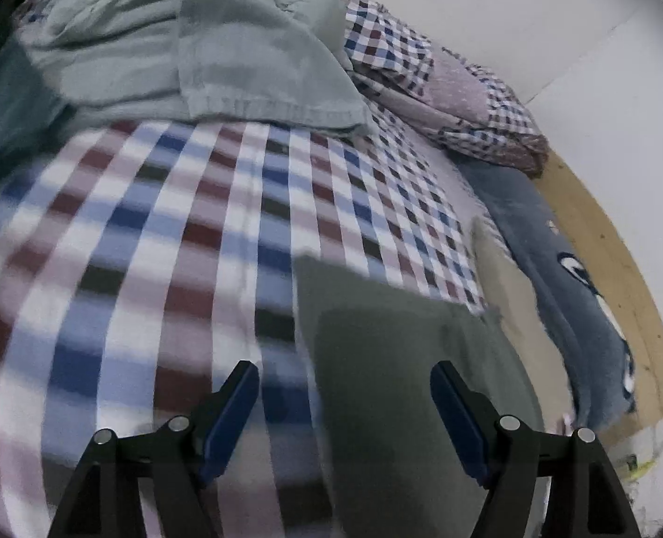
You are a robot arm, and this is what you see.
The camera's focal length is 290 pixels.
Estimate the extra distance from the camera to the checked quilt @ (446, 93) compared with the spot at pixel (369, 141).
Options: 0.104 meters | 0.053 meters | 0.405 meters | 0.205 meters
0.205 meters
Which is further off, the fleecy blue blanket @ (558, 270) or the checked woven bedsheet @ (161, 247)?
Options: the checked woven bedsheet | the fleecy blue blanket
the fleecy blue blanket
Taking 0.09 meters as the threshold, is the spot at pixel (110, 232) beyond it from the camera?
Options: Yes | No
Yes
